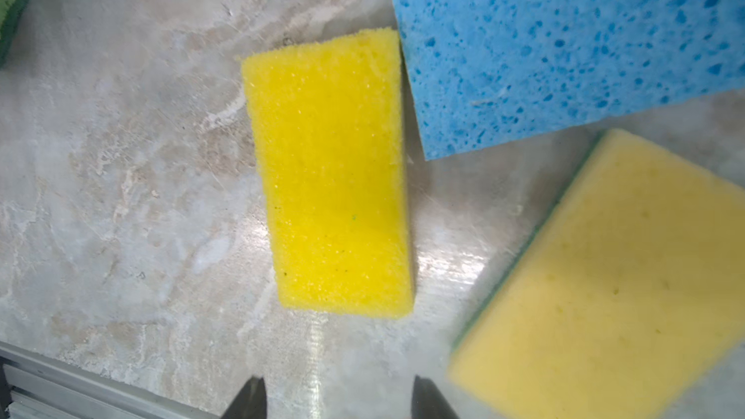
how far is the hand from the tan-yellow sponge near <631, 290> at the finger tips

About 4.4 in.

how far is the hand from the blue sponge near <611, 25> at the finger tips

About 5.5 in.

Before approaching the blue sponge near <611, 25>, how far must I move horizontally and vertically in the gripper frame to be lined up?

3.6 in right and 3.5 in up.

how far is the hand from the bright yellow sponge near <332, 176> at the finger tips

About 3.3 in.

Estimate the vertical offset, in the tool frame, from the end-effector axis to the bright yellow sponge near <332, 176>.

1.2 in up.

